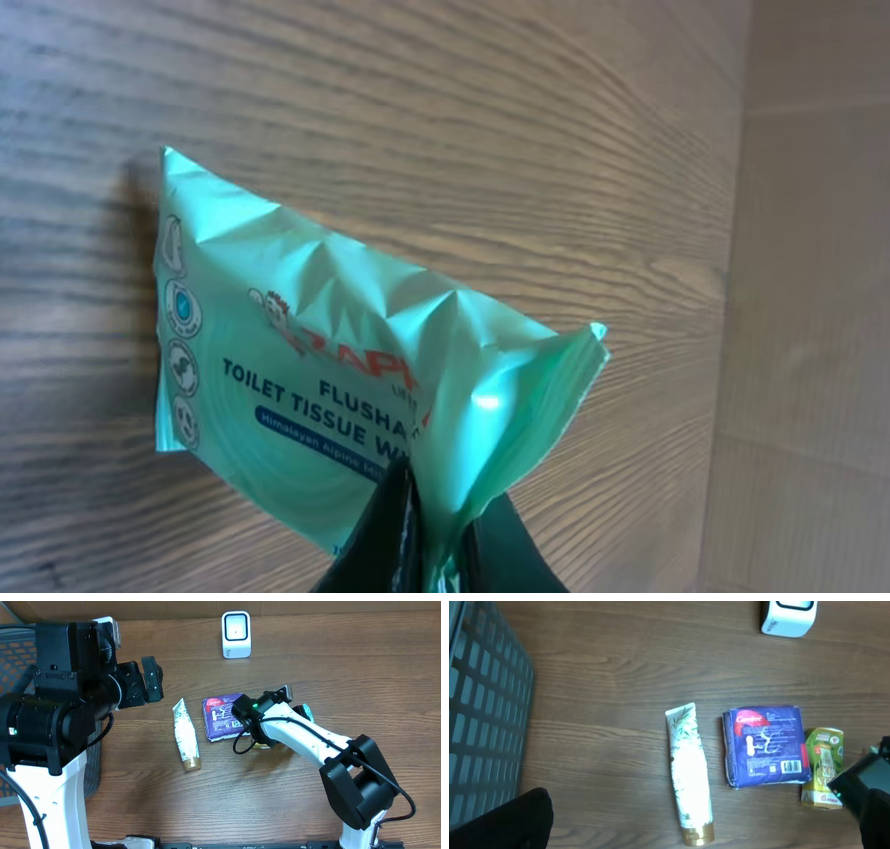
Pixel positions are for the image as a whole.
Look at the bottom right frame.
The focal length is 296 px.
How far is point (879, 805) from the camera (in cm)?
8.1
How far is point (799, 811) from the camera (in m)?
0.50
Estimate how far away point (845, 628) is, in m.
0.61
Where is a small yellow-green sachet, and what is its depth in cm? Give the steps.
Pixel: (823, 766)
Edges: (821, 807), (823, 727)
Size in pixels = sqrt((823 - 821)**2 + (807 - 727)**2) = 80 px
True size ~ 13.1 cm
Depth = focal length * true size / size in pixels = 296 * 13.1 / 80 = 48.5 cm
